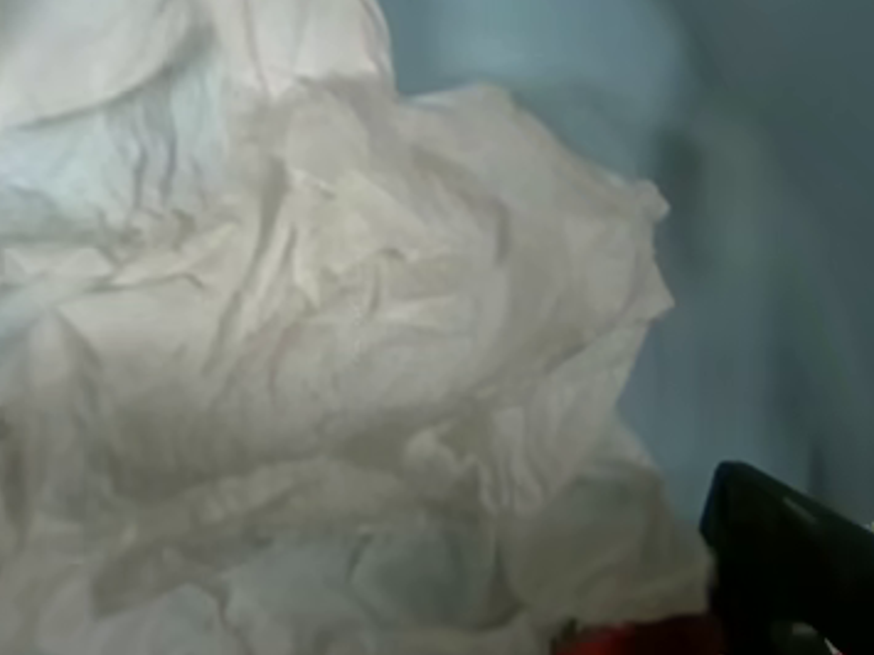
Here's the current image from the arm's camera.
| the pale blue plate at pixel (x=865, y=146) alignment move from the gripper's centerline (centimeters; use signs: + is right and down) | 8, -3 |
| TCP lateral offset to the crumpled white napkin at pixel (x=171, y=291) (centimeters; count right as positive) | -2 |
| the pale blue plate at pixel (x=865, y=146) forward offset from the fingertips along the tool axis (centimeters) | 4 |
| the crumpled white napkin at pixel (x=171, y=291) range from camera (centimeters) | 10 |
